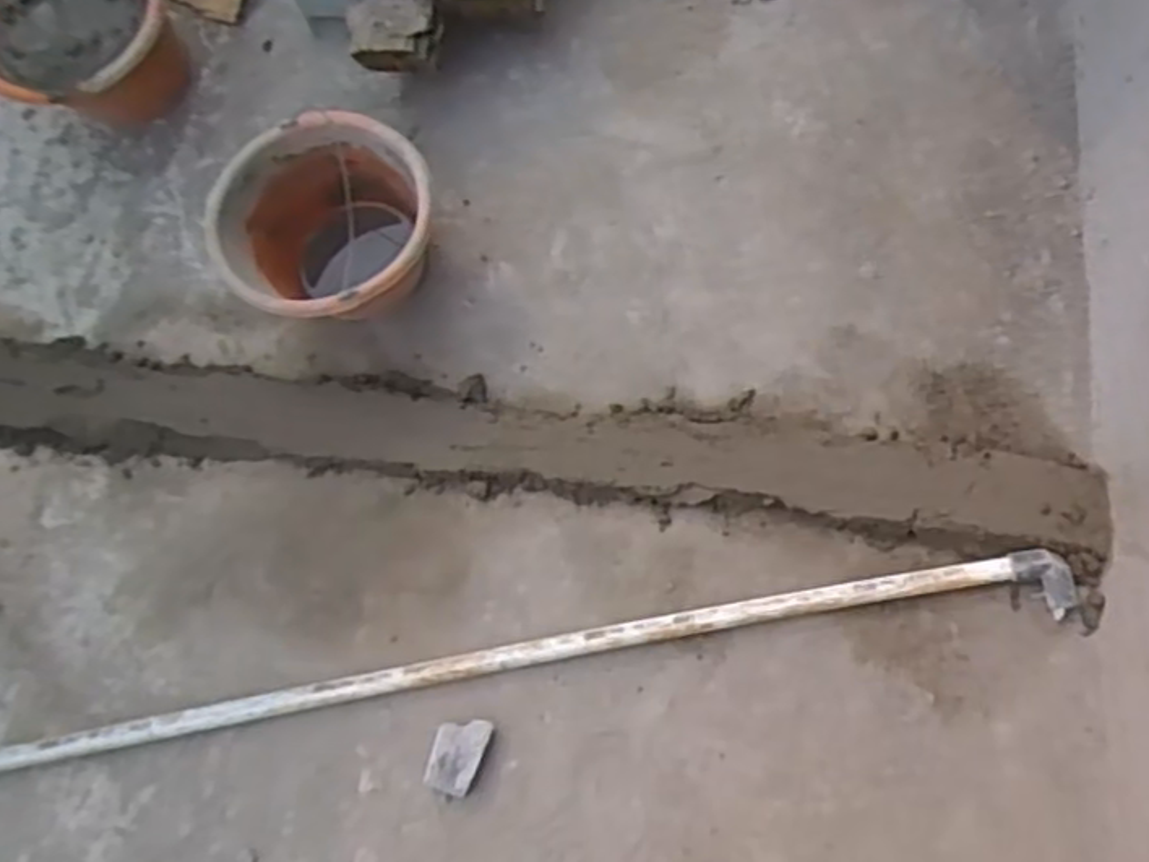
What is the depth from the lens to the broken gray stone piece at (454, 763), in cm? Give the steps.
Opposite edges: (475, 719), (444, 795)
True size across the line of sight ≈ 9.4 cm
Size in pixels = sqrt((475 - 444)^2 + (795 - 719)^2) = 82 px
Focal length ≈ 1020 px
Depth = focal length * true size / size in pixels = 1020 * 9.4 / 82 = 116.9 cm
